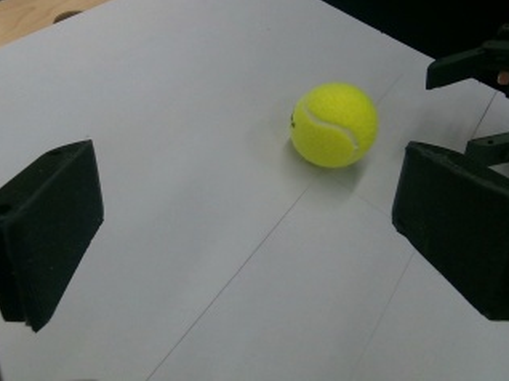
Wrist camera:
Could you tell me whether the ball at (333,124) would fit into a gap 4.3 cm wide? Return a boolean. false
